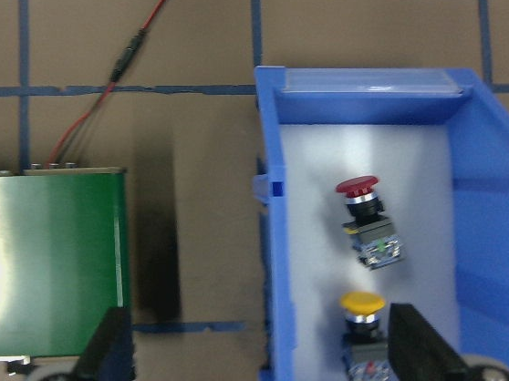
Relative to the gripper's fingertips, the white foam is positioned 16.1 cm right, 3.5 cm up and 25.1 cm forward.
The end effector points straight at the blue plastic bin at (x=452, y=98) after shifting 18.8 cm right and 8.9 cm up.
The separation between the fingertips and the yellow mushroom-capped push button measures 24.9 cm.
Along where the gripper points, the separation between its tips and the blue plastic bin is 22.6 cm.
